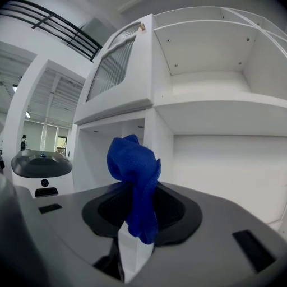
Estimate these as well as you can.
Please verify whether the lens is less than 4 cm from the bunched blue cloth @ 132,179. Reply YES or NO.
NO.
